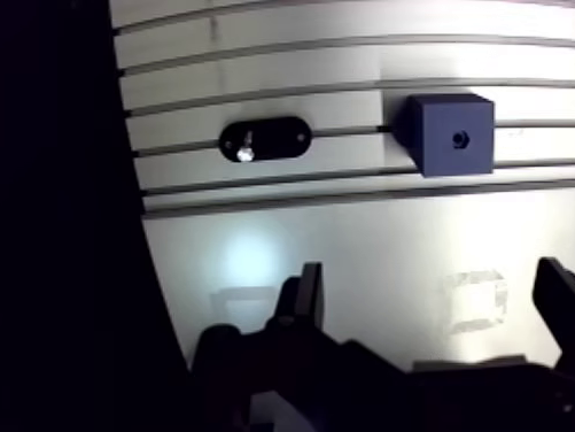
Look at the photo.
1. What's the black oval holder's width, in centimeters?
4.6 centimetres.
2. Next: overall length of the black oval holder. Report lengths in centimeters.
10.7 centimetres.
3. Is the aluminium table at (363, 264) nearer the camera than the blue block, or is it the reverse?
The blue block.
